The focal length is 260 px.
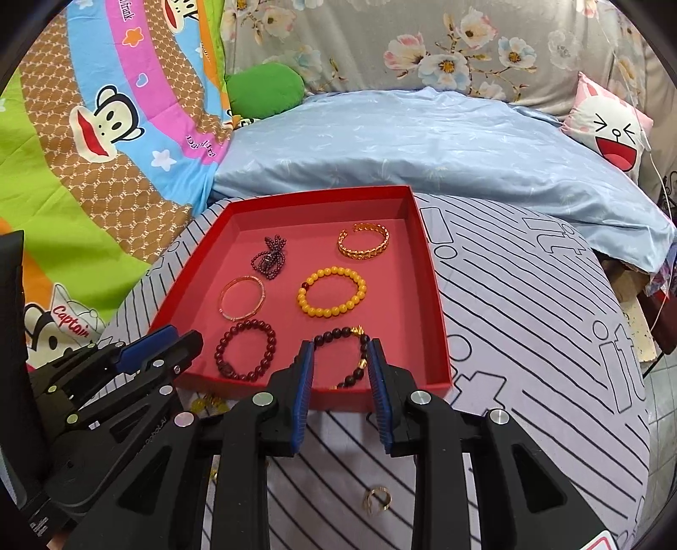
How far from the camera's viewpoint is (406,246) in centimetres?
28.6

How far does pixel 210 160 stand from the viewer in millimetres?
508

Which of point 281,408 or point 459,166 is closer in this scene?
point 281,408

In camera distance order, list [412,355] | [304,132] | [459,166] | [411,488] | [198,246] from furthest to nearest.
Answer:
[304,132] > [459,166] > [198,246] > [412,355] > [411,488]

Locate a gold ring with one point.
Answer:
(378, 494)

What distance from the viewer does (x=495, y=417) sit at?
0.063 meters

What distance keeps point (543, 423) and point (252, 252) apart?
0.355 m

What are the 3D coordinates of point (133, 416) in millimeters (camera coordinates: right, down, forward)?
(-80, 51, 68)

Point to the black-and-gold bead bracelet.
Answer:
[355,360]

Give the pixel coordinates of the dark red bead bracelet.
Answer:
(245, 351)

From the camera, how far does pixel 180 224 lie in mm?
415

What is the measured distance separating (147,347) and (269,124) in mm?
818

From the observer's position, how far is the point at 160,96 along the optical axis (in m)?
0.419

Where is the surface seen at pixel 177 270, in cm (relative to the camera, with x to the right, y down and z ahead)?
(-22.9, -2.0, 32.1)

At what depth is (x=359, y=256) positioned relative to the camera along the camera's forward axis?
0.917 feet

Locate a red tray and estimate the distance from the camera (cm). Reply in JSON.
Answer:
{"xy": [436, 305], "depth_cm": 17.6}

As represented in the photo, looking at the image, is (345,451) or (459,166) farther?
(459,166)

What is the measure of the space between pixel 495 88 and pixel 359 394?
49.17 inches

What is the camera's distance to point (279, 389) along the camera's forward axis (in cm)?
8.5

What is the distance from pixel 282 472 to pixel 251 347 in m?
0.113

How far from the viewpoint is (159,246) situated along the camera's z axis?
380mm
